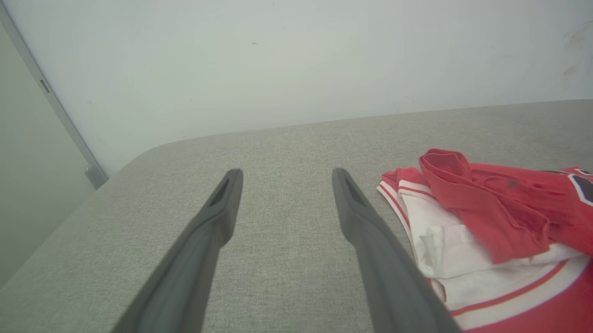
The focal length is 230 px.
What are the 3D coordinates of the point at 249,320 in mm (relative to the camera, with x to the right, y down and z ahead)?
(-38, 131, 177)

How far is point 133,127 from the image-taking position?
69.6 cm

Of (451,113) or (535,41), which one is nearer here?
(451,113)

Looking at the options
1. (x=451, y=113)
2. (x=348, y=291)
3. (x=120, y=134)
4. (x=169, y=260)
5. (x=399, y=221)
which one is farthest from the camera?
(x=120, y=134)

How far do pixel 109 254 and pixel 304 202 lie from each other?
0.231 meters

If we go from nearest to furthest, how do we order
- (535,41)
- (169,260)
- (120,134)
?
(169,260) < (535,41) < (120,134)

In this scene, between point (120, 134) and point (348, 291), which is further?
point (120, 134)

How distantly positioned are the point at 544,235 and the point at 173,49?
28.90 inches

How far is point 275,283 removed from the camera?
0.650 ft

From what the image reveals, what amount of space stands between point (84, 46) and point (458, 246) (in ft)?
2.913

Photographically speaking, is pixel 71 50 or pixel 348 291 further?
pixel 71 50

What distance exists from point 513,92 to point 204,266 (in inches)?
34.34

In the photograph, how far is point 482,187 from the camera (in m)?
0.180

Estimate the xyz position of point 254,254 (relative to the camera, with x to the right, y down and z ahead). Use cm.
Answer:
(-4.2, 9.5, 22.3)

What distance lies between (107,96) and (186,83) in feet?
0.834

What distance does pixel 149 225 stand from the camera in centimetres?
27.4

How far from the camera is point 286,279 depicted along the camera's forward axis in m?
0.200

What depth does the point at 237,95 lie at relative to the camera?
63.6 cm

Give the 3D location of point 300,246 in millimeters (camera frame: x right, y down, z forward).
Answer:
(4, 88, 225)

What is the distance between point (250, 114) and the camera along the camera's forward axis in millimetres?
662

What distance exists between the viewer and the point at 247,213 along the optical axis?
26.8 centimetres

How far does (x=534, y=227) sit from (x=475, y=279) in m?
0.058

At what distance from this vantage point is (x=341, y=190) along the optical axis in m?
0.091
